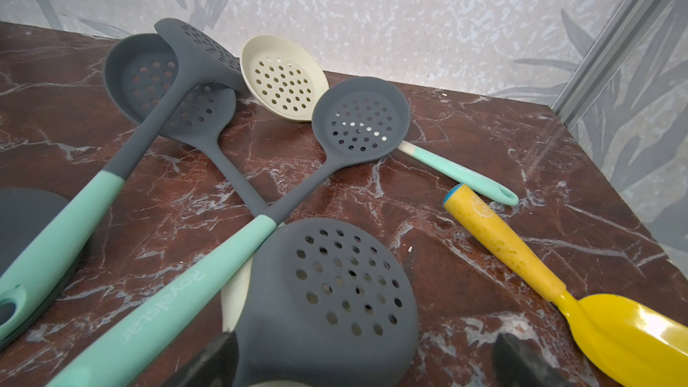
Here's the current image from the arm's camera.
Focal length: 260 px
<question>How far in front of the end effector tip, along its axis, is the gray skimmer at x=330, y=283? Give it in cm.</question>
<answer>3.9 cm.</answer>
<question>Determine the left-right offset of the gray skimmer from the fingertips. Give it in cm.</question>
<answer>Left: 1.8 cm.</answer>
